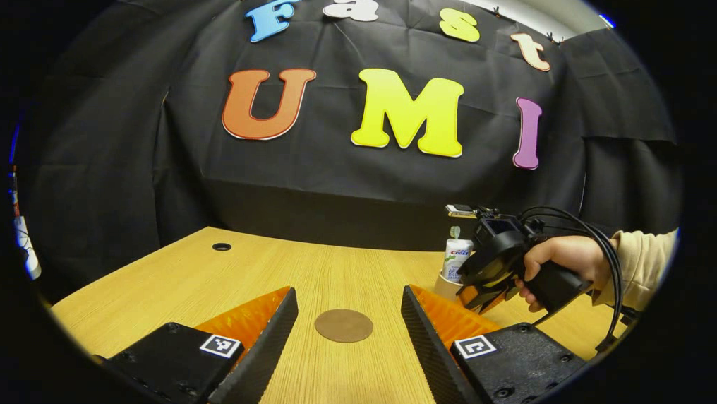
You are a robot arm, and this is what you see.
dist the surface at <290, 44> to the surface at <459, 172>? 77.4 cm.
Taking depth into account, what's the distance between the surface at <200, 201> and the surface at <497, 96>? 112.4 cm.
Range to the surface at <288, 73>? 59.8 cm.
Check: the surface at <533, 258> nearer than 40 cm to camera? Yes or no? Yes.
The surface at <497, 96> — depth? 63.3 cm.
